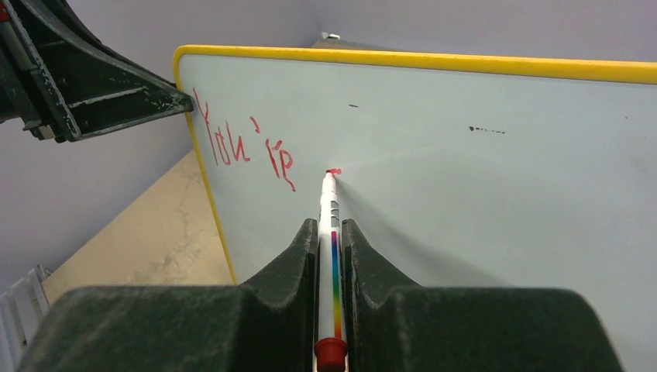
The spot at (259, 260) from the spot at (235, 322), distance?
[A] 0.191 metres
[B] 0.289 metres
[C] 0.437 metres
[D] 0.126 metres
B
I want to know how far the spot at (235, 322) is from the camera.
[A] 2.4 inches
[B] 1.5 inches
B
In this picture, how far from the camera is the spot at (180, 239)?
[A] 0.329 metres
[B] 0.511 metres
B
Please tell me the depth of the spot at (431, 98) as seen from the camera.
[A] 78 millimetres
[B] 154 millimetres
B
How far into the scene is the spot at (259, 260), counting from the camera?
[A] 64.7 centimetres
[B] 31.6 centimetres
B
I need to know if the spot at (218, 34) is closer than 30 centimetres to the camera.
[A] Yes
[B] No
B
